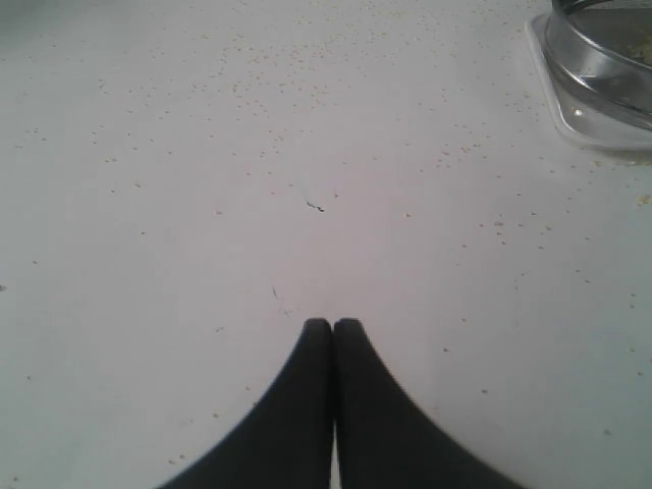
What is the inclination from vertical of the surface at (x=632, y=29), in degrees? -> 86
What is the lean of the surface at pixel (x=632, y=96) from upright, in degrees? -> 11
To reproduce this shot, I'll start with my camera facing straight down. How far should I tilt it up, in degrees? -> 41
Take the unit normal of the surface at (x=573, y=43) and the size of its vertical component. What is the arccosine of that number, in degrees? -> 77
